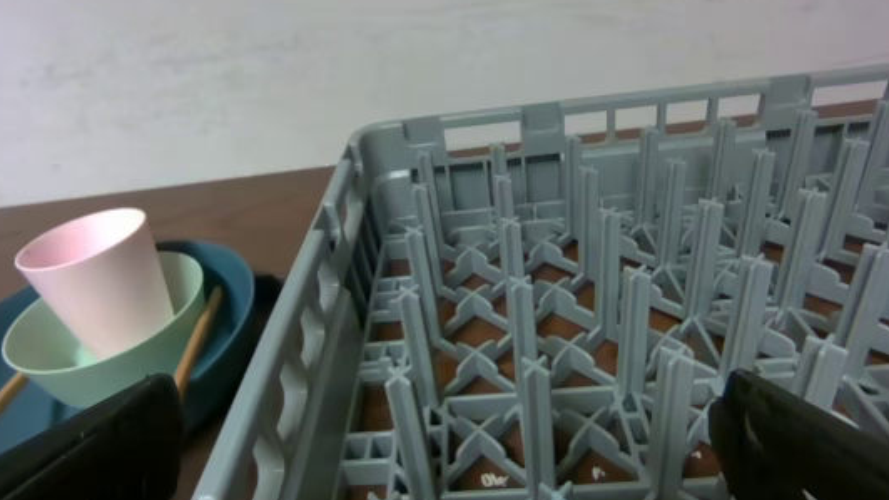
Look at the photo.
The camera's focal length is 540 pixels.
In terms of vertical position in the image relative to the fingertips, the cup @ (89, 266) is further up.
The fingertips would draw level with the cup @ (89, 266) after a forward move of 0.20 m.
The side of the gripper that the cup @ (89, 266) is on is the left.
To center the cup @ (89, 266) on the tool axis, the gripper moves 0.20 m to the left and 0.08 m down.
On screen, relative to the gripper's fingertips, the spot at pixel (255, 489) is lower.
